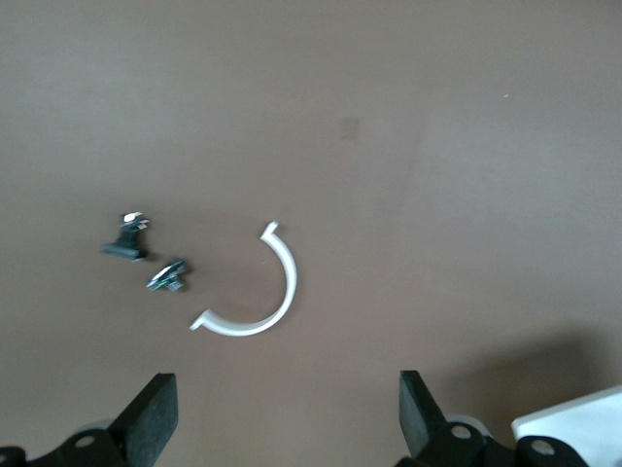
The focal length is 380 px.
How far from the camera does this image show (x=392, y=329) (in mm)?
556

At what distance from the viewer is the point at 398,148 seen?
0.51 meters

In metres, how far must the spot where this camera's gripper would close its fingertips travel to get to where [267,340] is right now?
0.41

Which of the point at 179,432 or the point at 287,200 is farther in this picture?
the point at 179,432

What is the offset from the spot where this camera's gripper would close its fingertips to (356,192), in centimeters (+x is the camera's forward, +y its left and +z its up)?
(36.0, -6.9, 12.5)

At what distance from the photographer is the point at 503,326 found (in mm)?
552

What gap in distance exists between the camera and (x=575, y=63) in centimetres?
49.0

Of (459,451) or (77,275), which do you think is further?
(77,275)

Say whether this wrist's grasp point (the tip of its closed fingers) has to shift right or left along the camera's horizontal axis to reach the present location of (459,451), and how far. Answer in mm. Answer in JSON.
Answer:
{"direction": "right", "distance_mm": 48}

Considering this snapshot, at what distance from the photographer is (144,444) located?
0.400 ft

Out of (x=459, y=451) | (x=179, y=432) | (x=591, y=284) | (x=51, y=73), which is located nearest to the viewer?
(x=459, y=451)

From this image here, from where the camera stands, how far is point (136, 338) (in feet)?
1.86

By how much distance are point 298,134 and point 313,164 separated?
45mm

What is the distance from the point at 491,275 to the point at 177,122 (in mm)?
492

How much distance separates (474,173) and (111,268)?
0.54 metres

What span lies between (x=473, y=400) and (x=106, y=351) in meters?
0.57

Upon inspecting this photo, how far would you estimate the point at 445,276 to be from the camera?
0.54 metres

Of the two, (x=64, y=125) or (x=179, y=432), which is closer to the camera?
(x=64, y=125)

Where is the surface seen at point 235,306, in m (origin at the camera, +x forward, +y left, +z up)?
(0.555, 0.115, -0.102)

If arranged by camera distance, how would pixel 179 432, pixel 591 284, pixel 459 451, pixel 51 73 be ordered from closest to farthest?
pixel 459 451
pixel 51 73
pixel 591 284
pixel 179 432

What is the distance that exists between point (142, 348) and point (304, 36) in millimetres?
504

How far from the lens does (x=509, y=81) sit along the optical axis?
49.6cm

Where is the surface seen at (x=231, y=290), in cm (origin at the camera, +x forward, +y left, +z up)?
(55.1, 12.0, -7.7)

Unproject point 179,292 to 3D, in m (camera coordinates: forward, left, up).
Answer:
(0.553, 0.198, -0.080)

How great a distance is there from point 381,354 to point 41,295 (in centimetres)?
51.6

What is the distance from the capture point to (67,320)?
56.3 centimetres

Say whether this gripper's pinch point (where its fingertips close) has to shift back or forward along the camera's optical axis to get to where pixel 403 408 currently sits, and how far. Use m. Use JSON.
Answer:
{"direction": "back", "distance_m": 0.023}
